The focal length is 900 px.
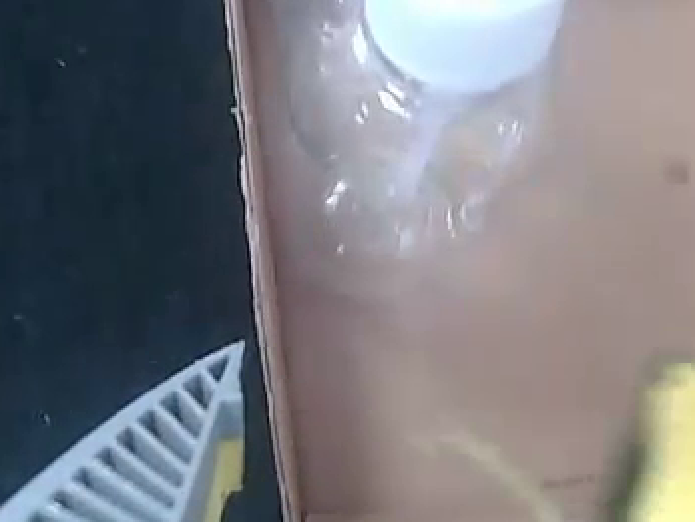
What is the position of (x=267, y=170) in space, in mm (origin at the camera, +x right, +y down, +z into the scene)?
(-19, -22, 216)

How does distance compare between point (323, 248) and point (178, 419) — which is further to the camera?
point (323, 248)

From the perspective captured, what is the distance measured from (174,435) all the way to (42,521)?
0.019m

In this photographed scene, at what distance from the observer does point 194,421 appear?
4.48 inches

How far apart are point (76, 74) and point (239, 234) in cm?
5.6

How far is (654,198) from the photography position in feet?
0.727

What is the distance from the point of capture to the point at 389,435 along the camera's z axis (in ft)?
0.676

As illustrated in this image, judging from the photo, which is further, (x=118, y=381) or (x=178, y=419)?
(x=118, y=381)

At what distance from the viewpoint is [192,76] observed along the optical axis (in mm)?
220

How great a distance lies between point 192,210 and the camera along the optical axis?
0.697 feet

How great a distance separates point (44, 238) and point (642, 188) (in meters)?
0.143

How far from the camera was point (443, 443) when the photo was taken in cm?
20.6

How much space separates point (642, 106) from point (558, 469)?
0.303 feet

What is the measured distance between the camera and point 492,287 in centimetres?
21.5

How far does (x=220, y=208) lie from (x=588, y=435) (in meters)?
0.100

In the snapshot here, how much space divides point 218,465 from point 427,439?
10.2 cm

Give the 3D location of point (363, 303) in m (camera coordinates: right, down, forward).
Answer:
(0.004, 0.010, 0.212)

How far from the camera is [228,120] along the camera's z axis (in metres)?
0.218

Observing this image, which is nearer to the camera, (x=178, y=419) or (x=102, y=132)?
(x=178, y=419)

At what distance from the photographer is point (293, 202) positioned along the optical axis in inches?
8.47

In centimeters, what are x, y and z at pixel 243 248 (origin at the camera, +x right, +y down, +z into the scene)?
(-2.4, -0.3, 21.1)
